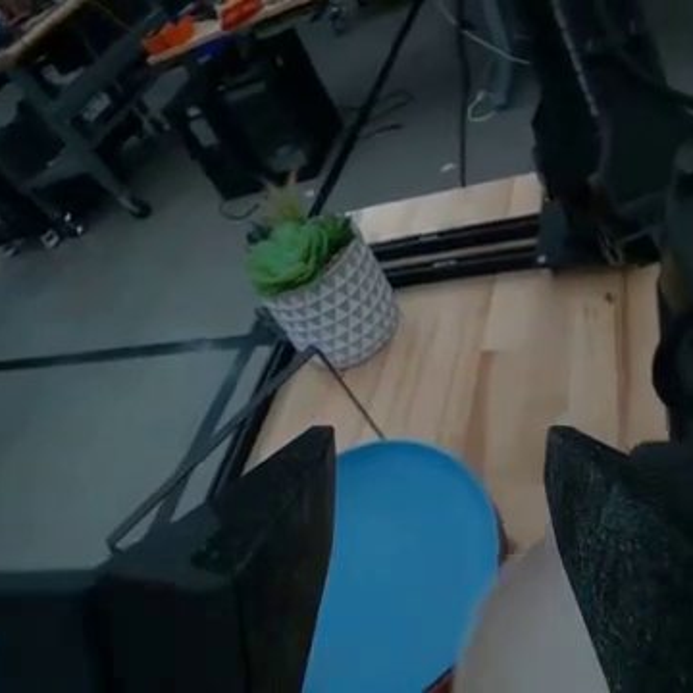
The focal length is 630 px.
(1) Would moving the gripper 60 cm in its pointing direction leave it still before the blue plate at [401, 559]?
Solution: No.
